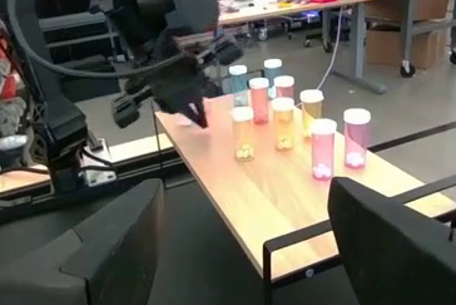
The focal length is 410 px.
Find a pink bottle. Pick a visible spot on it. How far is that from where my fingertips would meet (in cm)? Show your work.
Where the fingertips would meet: pixel (245, 192), depth ≈ 10.9 cm
Pink bottle: pixel (356, 116), depth ≈ 42.5 cm
Ahead = object depth − fingertip depth = 42.5 − 10.9 = 31.6 cm
Right of the fingertips ≈ 14.8 cm
Down from the fingertips ≈ -2.6 cm
Total distance = √(ahead² + right² + down²) = √(31.6² + 14.8² + (-2.6)²) = 35.0 cm
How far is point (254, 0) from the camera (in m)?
2.97
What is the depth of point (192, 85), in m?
0.48
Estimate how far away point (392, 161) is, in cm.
226.0
